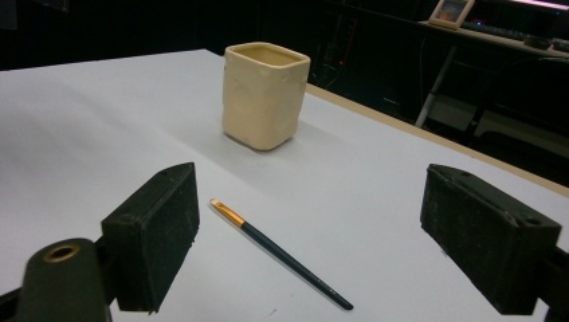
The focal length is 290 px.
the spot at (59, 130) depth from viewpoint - 335 mm
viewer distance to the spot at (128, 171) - 296 mm
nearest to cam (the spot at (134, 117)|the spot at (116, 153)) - The spot at (116, 153)
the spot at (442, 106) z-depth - 1616 mm
